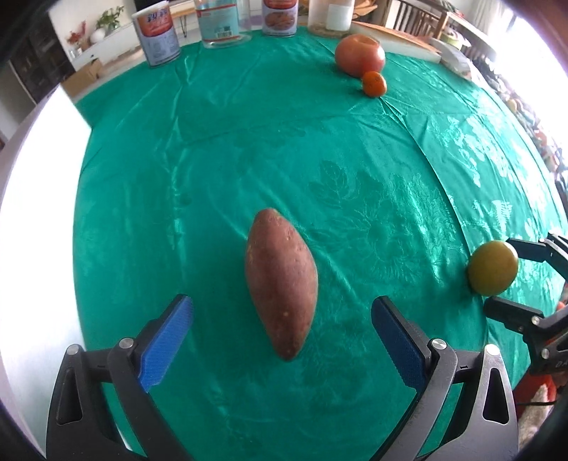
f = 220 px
Reading the photo row by row from the top, which of the small orange fruit @ (373, 82) or the reddish-brown sweet potato would you reach first?
the small orange fruit

If the reddish-brown sweet potato were moved to exactly where the small orange fruit @ (373, 82) is, would it look bigger in the photo?
no

Pulling a blind down over this picture from the top, which disappears first: the reddish-brown sweet potato or the small orange fruit @ (373, 82)?
the small orange fruit

With the photo rotated by one half turn, is the reddish-brown sweet potato to the left or right of the small orange fruit @ (373, 82)?
right

In a mirror-image copy of the picture, is the reddish-brown sweet potato farther left than the small orange fruit @ (373, 82)?
no

